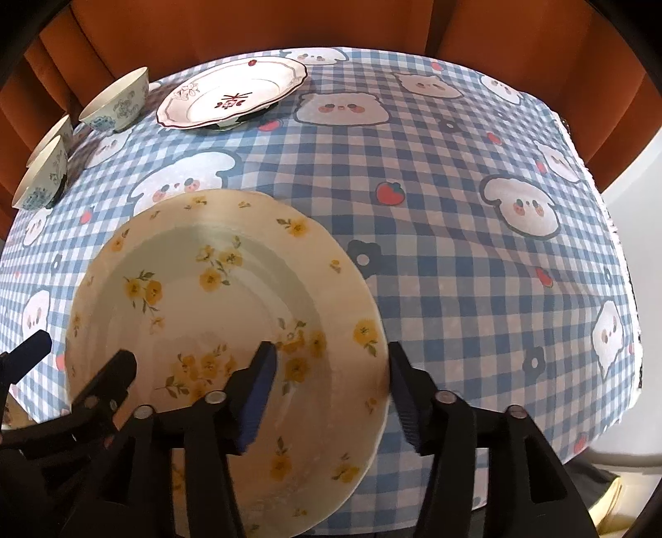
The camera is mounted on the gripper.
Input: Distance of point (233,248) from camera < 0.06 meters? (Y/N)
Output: N
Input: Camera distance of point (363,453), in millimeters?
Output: approximately 83 millimeters
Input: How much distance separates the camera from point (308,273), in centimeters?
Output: approximately 11.5 centimeters
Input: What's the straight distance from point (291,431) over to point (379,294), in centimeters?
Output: approximately 9.7 centimeters
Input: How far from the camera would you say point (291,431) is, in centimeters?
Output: approximately 10.2 centimeters
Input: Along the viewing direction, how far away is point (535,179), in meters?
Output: approximately 0.208 meters
